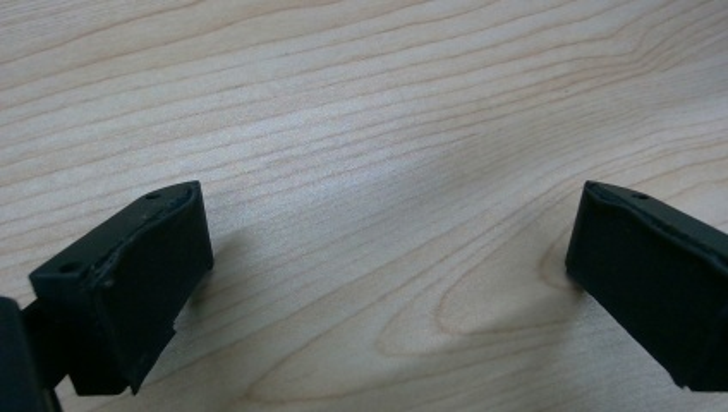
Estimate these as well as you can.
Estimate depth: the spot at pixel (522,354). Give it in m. 0.089 m
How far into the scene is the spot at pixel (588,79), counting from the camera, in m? 0.122 m
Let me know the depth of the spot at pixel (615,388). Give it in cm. 8.7 cm
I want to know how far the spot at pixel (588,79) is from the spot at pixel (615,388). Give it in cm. 9.3 cm
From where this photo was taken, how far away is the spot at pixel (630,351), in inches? 3.6 in
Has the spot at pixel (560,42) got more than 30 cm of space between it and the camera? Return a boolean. false
